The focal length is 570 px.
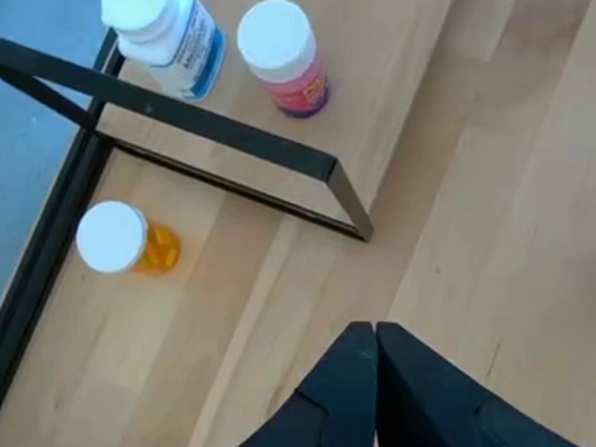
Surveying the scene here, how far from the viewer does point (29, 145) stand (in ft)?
4.516

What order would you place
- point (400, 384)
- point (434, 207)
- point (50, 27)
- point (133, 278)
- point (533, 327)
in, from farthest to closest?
point (50, 27)
point (133, 278)
point (434, 207)
point (533, 327)
point (400, 384)

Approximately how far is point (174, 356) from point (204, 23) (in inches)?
8.79

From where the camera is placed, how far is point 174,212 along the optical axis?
426mm

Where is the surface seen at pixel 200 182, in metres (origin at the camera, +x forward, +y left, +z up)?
(0.426, 0.071, 0.029)

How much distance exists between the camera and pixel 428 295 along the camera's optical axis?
1.240 feet

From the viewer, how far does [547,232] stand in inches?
14.58

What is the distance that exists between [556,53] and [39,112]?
128.1 cm

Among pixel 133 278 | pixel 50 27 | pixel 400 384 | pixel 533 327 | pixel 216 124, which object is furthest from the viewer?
pixel 50 27

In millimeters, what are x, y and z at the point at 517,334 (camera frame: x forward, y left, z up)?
(362, -142, -72)

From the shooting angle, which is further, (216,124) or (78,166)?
(78,166)

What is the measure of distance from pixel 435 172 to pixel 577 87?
11.0 centimetres

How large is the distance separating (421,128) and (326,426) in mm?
357

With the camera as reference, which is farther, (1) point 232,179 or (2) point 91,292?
(2) point 91,292

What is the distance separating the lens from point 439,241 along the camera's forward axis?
1.258 ft

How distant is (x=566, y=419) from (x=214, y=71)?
31.6 centimetres

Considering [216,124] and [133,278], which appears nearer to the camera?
[216,124]

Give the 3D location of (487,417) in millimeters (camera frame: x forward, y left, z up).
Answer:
(67, -23, -23)

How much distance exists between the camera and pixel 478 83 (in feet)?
1.305

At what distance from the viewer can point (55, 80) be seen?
0.818 ft

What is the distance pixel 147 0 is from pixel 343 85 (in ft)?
0.416

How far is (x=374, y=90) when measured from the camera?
0.363 m

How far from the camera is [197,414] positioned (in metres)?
0.395
